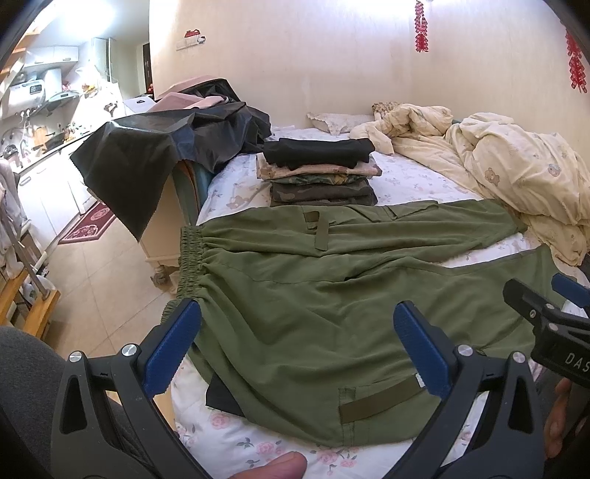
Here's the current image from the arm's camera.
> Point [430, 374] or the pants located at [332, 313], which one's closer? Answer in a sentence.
Checking the pants located at [332, 313] against point [430, 374], the one with less depth is point [430, 374].
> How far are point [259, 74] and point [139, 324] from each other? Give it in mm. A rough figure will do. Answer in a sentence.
Point [259, 74] and point [139, 324] are 1700 mm apart.
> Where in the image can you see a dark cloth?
[221, 399]
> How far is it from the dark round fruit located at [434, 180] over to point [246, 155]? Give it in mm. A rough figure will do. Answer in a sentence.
I can't answer that: there isn't a dark round fruit in the photo.
